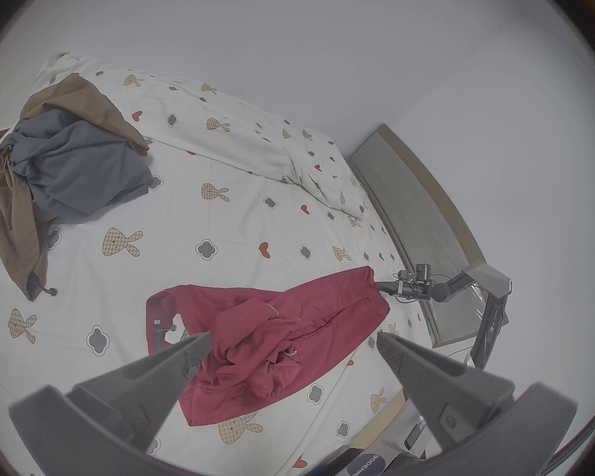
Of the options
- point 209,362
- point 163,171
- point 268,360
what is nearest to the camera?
point 209,362

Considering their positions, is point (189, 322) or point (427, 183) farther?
point (427, 183)

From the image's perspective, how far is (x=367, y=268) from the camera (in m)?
0.632

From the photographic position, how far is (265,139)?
59.3cm

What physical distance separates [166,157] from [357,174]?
4.216 feet

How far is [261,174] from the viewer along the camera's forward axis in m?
0.607

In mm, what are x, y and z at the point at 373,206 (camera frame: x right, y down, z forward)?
(535, -227, 1187)

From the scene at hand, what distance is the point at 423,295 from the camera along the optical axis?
0.495 meters

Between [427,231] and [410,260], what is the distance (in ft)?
0.652

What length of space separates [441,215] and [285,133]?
0.945 metres

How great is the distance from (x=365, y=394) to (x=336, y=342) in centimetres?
19.8

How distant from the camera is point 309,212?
2.149 feet

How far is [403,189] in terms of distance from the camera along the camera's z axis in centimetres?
102.7

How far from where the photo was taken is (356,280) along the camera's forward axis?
1.881ft

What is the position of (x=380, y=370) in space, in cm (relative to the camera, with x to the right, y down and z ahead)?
(26.4, 41.3, 44.2)

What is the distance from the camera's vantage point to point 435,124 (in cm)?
97.0

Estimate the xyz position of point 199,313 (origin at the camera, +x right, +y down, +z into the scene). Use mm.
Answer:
(-163, 125, 256)

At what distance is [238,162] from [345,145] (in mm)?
1054

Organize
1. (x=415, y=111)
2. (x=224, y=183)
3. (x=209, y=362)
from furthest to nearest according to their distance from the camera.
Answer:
(x=415, y=111), (x=224, y=183), (x=209, y=362)

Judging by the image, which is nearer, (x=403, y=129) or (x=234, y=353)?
(x=234, y=353)

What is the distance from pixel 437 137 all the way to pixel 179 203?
1.540 m

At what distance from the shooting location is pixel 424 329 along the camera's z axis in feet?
2.434

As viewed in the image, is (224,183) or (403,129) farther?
(403,129)
